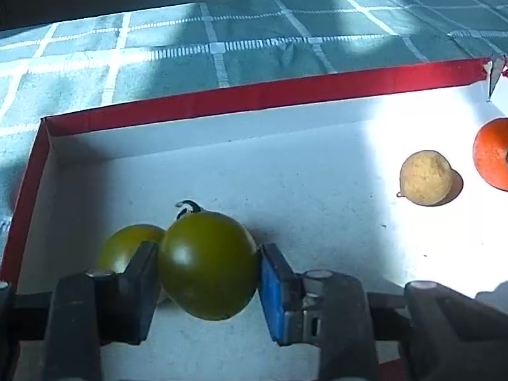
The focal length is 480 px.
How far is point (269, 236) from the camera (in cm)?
22.4
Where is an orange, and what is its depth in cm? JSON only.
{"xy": [490, 144], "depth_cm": 23.0}
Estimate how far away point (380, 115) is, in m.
0.301
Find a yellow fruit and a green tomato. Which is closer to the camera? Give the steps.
Yellow fruit: pixel (426, 173), depth ≈ 22.3 cm
Green tomato: pixel (208, 255), depth ≈ 13.5 cm
Depths: 13.5 < 22.3
Answer: green tomato
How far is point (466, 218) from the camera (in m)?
0.221
